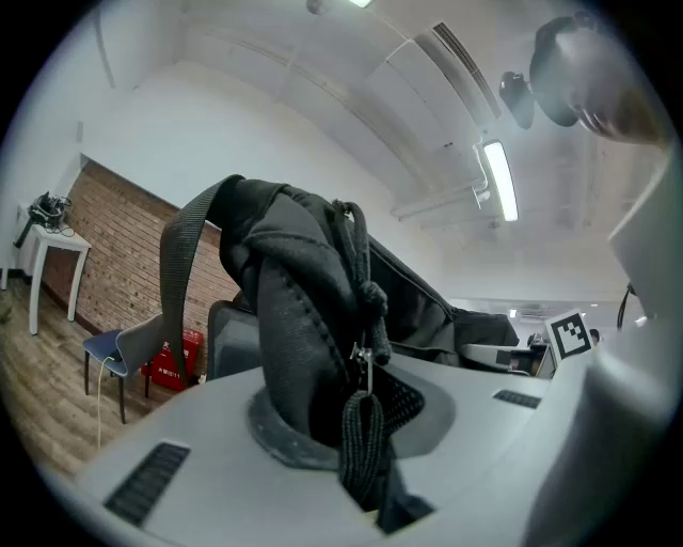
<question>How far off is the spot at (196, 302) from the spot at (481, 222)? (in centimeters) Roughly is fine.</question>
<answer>364 cm</answer>
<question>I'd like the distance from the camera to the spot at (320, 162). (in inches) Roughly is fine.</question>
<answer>59 in</answer>
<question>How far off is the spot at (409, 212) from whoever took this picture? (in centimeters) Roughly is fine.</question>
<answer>201 cm</answer>
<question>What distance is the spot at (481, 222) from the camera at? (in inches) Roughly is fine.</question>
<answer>78 in</answer>
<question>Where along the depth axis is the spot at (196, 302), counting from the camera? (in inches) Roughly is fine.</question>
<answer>41 in</answer>
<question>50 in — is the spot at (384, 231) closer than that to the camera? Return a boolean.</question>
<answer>false</answer>
